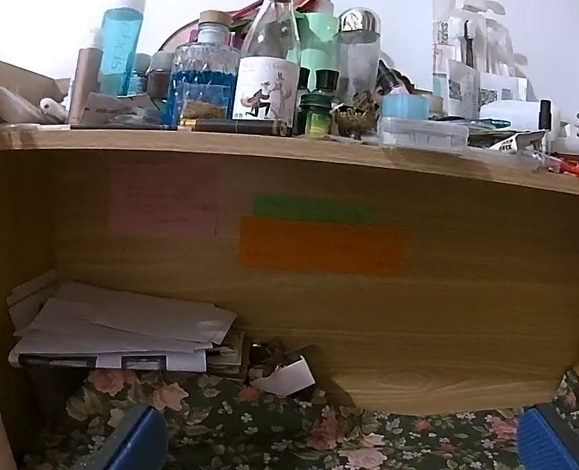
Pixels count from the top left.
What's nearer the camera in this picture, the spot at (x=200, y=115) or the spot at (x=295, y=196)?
the spot at (x=200, y=115)
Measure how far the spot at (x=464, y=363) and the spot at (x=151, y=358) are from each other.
around 16.6 inches
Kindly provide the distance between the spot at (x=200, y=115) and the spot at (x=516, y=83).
around 14.9 inches
